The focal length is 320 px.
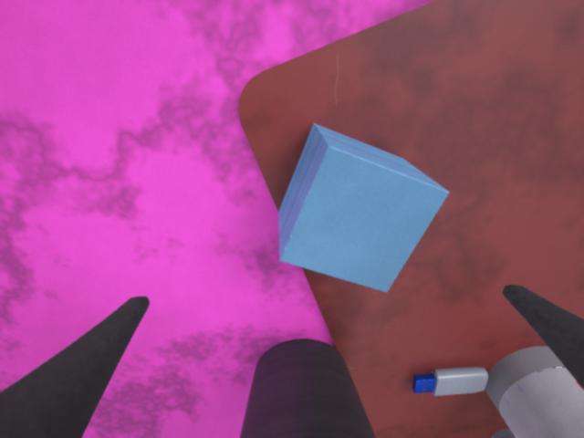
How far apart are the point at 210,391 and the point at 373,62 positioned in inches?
8.11

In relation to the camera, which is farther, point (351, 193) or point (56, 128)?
point (56, 128)

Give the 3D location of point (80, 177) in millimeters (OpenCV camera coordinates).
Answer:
(-92, -18, 139)

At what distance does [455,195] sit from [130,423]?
245 mm

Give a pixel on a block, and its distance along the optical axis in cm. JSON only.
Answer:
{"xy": [354, 210], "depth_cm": 10.2}

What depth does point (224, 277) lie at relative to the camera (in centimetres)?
16.5

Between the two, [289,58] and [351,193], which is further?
[289,58]

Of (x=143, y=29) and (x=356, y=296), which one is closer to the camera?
(x=143, y=29)

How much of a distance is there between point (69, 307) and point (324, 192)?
0.513ft

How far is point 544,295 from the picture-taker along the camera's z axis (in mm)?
177

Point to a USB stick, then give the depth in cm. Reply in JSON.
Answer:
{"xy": [451, 380], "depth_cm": 19.2}

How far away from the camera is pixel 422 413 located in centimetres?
21.8

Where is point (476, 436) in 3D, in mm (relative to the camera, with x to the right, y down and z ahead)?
(135, 160, 233)

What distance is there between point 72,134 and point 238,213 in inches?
2.97

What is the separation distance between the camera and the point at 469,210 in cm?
15.2

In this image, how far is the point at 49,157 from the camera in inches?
5.29

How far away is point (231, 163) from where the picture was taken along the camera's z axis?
13.9cm

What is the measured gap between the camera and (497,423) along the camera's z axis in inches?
8.94

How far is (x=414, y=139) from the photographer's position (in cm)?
13.6
